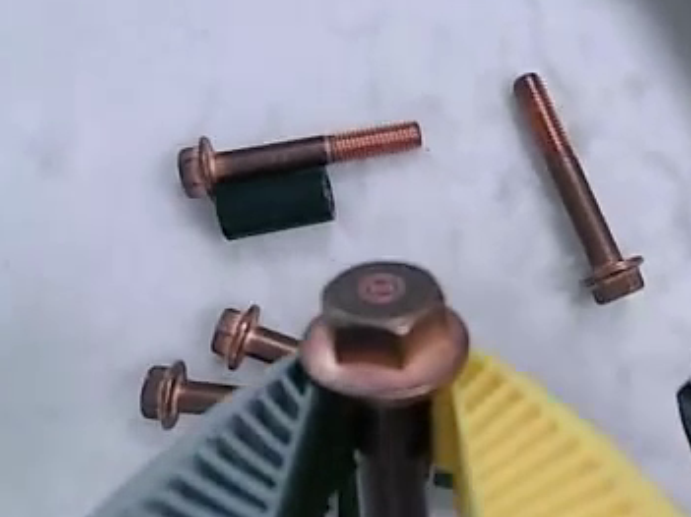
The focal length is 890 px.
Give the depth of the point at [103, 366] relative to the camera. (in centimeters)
Around 28.9 centimeters
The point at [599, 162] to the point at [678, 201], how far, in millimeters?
Around 28 millimeters
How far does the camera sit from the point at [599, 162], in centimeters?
Around 27.7 centimeters
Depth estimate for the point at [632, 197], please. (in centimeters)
Around 27.5 centimeters
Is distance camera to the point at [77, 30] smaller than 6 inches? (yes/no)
No
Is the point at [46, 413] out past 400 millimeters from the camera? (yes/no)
No
